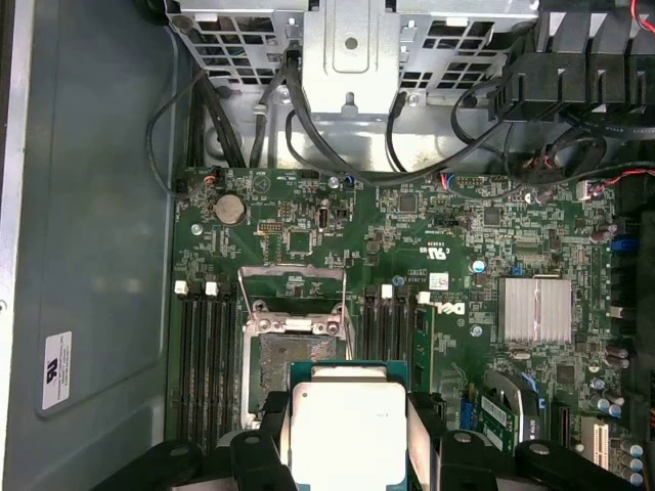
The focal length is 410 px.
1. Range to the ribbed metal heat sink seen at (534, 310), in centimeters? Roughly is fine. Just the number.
26
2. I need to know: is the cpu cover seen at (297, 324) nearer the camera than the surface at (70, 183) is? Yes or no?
No
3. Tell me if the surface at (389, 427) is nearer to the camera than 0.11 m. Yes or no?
No
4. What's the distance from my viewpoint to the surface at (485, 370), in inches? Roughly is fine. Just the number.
11
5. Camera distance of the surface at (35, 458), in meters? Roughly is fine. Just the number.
0.16
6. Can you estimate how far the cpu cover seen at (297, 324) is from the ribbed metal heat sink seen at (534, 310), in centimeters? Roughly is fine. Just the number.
16
